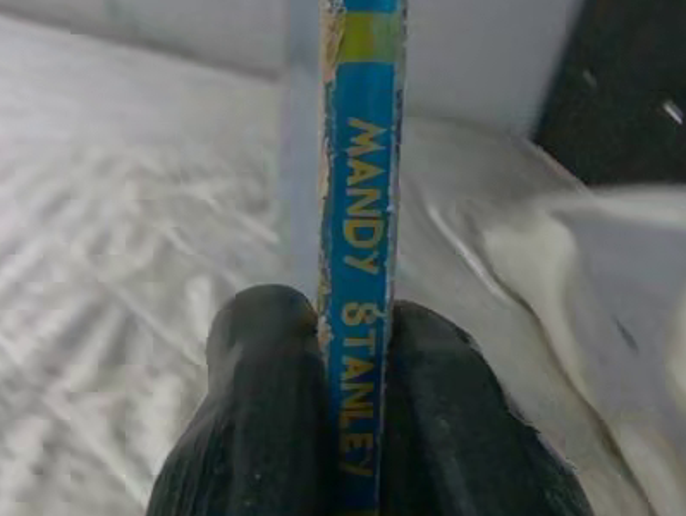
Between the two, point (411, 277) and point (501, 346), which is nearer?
point (501, 346)

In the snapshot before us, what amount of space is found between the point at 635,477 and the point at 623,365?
2.80 inches

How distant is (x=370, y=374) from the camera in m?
0.078

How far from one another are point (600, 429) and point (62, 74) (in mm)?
848

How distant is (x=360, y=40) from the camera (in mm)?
75

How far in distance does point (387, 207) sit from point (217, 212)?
0.615 m

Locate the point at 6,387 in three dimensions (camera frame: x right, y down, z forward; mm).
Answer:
(-182, 70, 366)

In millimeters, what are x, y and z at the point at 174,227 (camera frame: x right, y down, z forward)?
(-150, -27, 618)

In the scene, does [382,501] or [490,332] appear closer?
[382,501]

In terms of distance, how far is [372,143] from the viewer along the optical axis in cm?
7.6

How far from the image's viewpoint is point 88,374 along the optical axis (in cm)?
39.8

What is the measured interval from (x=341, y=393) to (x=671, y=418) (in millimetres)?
382

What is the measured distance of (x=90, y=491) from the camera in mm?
318

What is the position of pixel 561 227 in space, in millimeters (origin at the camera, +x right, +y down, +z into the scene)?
(188, -26, 620)

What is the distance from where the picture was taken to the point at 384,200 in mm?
77

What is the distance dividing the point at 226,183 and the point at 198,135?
0.173m

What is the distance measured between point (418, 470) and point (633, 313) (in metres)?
0.455

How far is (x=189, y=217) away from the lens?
2.124 ft

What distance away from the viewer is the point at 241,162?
84.1 centimetres

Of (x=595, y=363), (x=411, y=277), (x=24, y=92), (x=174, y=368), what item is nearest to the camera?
(x=174, y=368)

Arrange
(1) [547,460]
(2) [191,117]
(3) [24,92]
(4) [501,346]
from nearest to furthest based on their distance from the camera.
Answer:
(1) [547,460]
(4) [501,346]
(3) [24,92]
(2) [191,117]

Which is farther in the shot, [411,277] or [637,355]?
[411,277]

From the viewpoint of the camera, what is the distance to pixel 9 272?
0.474 meters
